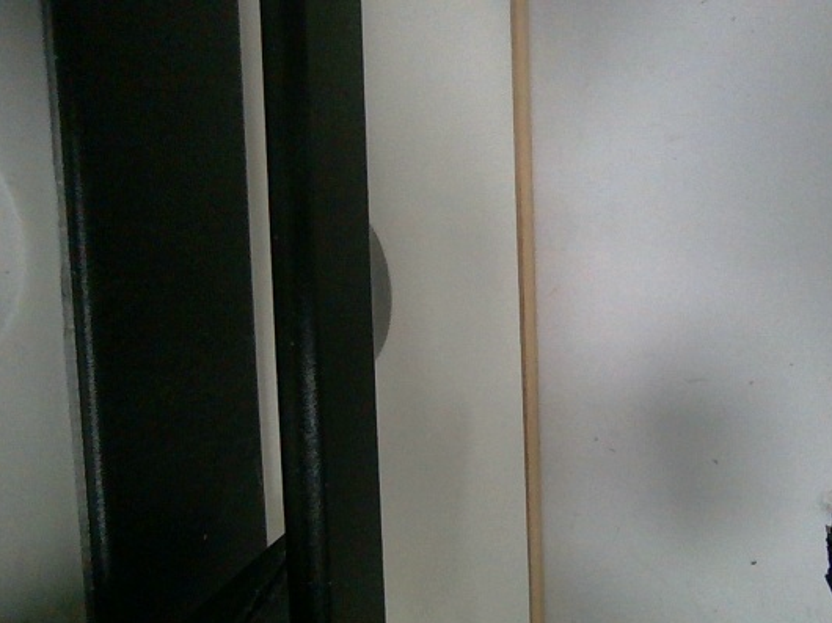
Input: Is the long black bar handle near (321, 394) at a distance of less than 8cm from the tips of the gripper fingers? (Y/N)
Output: Y
